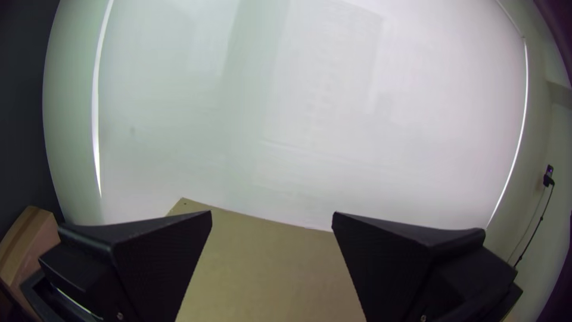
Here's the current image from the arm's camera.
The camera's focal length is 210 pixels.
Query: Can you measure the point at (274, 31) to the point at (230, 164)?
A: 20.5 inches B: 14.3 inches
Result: B
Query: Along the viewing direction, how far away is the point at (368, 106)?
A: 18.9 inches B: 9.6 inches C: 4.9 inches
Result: A
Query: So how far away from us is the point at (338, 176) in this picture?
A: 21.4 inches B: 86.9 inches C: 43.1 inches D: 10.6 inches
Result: A
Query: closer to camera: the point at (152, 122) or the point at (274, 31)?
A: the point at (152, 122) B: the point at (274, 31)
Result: B
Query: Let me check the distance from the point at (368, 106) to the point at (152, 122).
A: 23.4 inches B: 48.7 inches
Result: A
